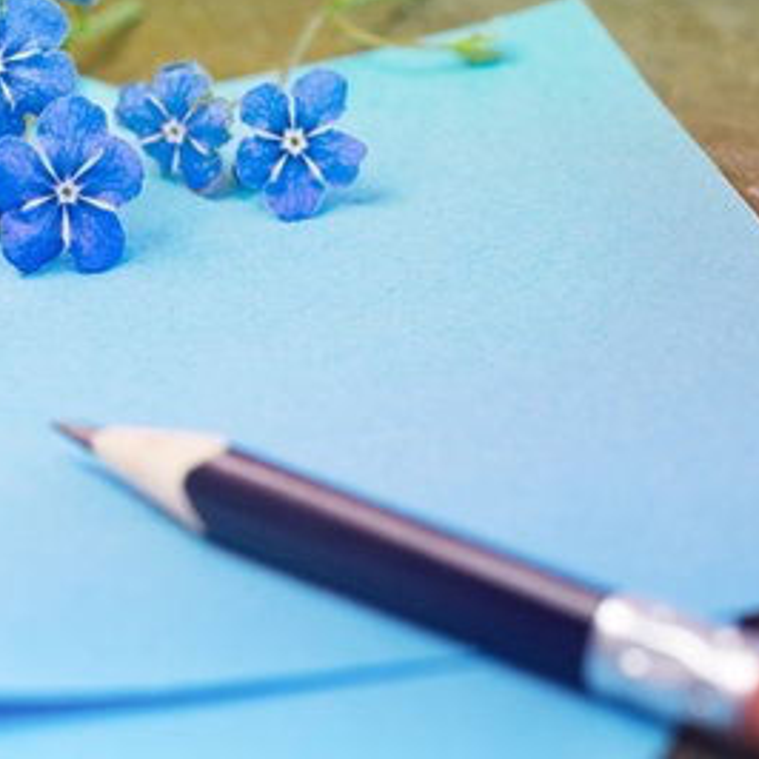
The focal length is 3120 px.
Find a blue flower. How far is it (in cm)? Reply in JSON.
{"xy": [64, 189], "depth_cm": 27.4}
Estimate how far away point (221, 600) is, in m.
0.233
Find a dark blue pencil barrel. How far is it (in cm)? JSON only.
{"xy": [398, 563], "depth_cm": 22.7}
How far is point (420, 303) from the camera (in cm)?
26.6
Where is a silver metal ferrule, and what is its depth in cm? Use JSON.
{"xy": [674, 663], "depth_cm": 21.7}
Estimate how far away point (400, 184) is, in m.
0.287
